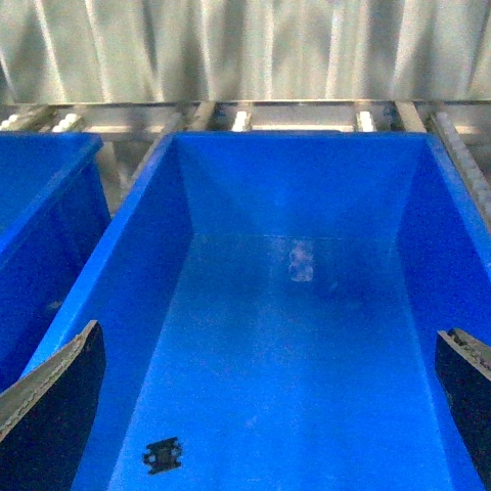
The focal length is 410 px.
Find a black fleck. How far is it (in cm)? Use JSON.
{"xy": [164, 452], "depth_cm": 39.4}
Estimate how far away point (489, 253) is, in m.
0.360
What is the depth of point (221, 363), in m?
0.480
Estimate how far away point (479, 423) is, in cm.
8.5
